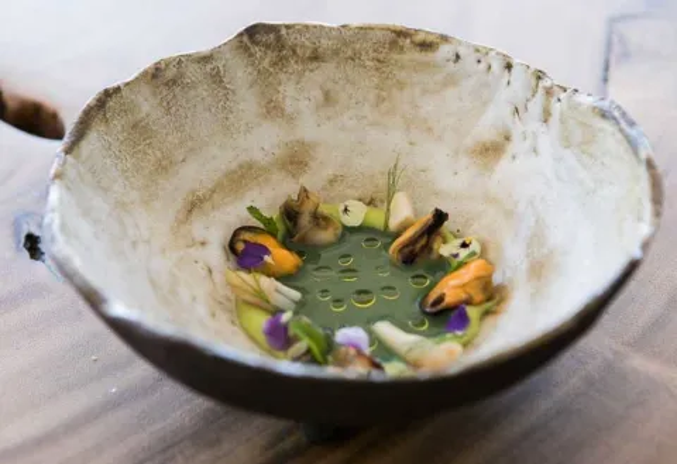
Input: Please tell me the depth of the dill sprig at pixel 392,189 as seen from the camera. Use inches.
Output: Around 20.0 inches.
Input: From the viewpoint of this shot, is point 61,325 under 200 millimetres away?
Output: No.
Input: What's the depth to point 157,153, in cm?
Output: The depth is 47.3 centimetres.
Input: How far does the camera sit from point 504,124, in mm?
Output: The depth is 489 millimetres.
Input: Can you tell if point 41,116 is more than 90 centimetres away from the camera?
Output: No.
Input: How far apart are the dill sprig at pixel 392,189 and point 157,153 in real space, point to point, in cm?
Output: They're about 9.5 centimetres apart.
